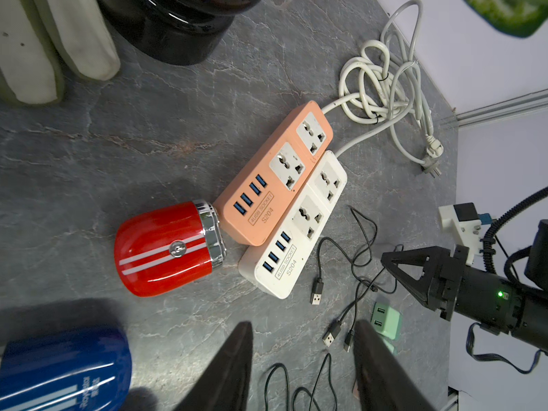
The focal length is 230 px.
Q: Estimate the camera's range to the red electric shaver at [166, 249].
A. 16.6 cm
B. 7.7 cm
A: A
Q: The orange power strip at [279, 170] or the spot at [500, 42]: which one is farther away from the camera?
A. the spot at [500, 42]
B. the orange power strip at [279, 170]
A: A
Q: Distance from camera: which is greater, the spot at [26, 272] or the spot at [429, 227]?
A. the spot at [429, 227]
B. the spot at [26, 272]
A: A
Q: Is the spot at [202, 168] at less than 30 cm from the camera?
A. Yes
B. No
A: A
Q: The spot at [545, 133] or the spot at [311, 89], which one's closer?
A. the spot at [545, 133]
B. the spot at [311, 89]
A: B
